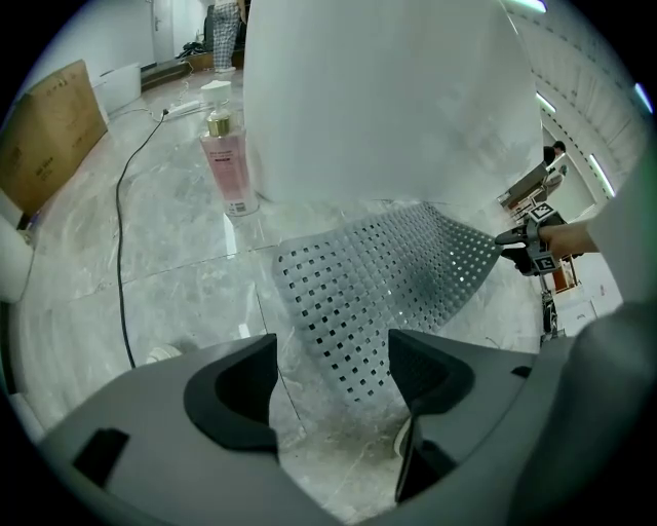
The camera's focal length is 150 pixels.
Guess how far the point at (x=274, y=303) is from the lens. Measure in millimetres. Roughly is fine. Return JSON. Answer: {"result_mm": 271}
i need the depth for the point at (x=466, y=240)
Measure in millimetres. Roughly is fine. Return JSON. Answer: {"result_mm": 537}
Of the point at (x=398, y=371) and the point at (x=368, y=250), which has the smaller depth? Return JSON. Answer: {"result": "point at (x=398, y=371)"}
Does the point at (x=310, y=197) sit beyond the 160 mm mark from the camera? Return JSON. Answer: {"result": true}
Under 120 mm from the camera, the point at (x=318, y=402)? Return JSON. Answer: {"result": false}
